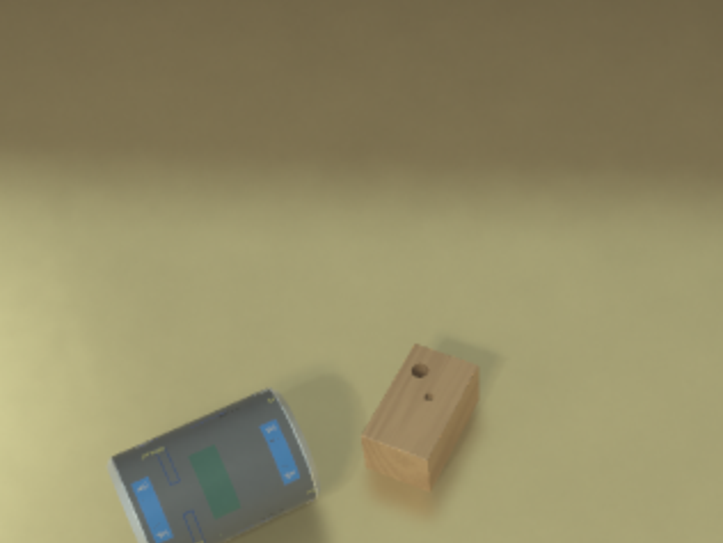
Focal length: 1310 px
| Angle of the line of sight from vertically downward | 41° |
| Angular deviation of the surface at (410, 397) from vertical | 90° |
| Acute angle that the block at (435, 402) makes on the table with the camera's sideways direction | 63° |
